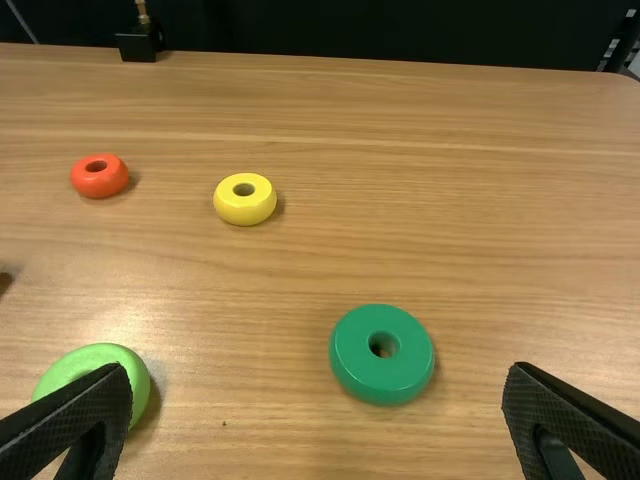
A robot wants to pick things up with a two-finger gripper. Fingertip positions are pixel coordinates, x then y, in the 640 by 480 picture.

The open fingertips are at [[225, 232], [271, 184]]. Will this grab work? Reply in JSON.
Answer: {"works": true}

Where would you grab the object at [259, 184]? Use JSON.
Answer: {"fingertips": [[202, 209], [289, 201]]}

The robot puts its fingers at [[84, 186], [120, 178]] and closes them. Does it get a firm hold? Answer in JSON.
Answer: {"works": false, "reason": "too_narrow"}

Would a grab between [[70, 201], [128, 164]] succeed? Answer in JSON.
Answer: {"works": true}

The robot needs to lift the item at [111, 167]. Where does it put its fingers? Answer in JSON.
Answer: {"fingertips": [[61, 194], [142, 171]]}

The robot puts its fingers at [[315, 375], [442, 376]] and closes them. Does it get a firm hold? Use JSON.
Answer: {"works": true}

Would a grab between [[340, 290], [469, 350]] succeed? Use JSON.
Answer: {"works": false, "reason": "slips"}

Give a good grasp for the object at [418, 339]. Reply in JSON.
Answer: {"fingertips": [[313, 336], [448, 386]]}

